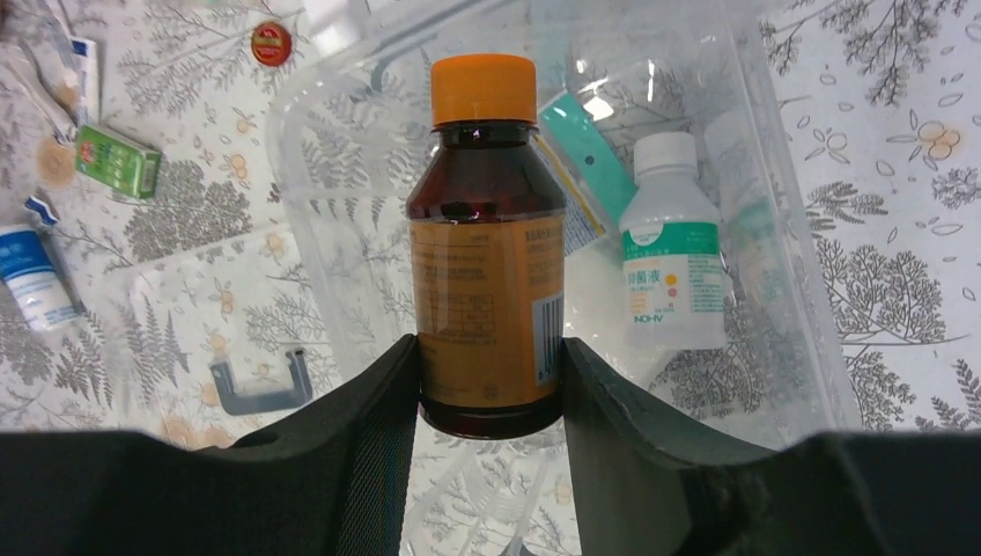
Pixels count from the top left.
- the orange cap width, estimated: 15 millimeters
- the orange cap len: 26 millimeters
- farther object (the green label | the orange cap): The green label
